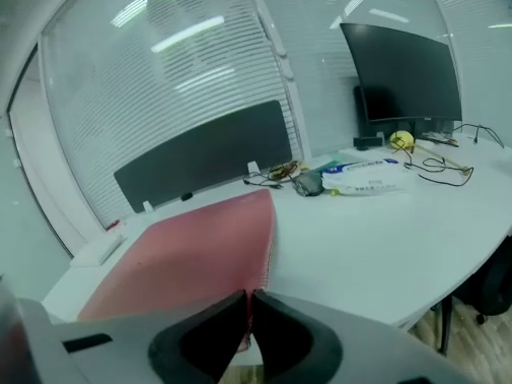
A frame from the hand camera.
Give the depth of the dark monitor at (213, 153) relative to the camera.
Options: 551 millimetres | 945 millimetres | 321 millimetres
551 millimetres
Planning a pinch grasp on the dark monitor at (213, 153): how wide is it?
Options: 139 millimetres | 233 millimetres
233 millimetres
